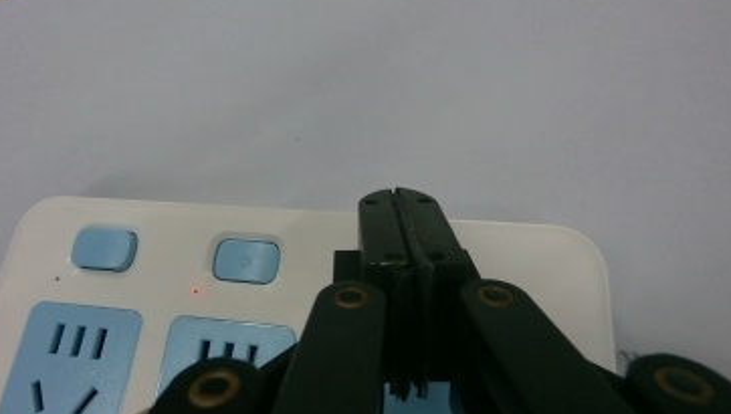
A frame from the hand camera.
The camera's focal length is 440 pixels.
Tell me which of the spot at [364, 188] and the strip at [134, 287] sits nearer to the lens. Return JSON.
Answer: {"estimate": "strip at [134, 287]"}
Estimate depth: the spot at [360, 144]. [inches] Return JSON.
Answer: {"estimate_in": 6}
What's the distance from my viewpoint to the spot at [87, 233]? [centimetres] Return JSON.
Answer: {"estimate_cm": 12}
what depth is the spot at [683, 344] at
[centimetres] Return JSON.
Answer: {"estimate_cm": 13}
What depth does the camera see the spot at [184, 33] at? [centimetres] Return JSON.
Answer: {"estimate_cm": 18}
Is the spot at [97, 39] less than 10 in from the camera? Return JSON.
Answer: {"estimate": true}
